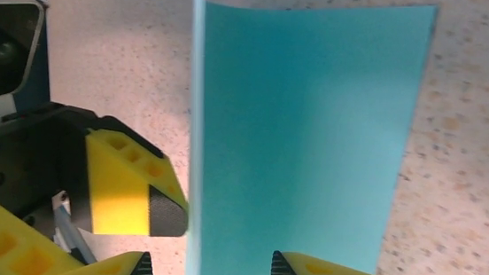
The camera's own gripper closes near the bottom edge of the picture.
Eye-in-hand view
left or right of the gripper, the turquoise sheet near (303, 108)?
Right

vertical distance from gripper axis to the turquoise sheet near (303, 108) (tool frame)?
Up 1.4 centimetres

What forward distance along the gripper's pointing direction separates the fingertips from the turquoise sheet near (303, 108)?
8.3 centimetres

